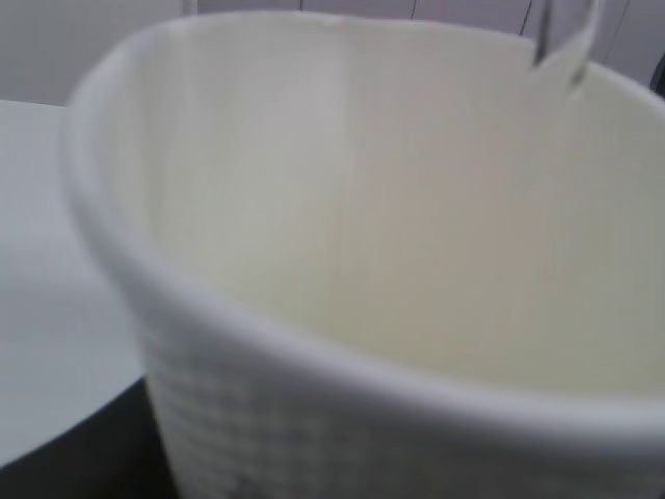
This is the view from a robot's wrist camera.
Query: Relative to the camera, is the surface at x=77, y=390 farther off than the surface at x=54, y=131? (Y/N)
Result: N.
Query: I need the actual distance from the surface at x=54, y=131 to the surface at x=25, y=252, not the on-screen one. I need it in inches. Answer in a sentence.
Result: The 3D distance between the surface at x=54, y=131 and the surface at x=25, y=252 comes to 7.4 inches.
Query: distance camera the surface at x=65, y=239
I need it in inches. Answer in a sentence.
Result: The estimated depth of the surface at x=65, y=239 from the camera is 13.3 inches.
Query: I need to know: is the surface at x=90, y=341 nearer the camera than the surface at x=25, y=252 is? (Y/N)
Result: Y.
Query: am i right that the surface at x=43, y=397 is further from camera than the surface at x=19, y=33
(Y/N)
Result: N.
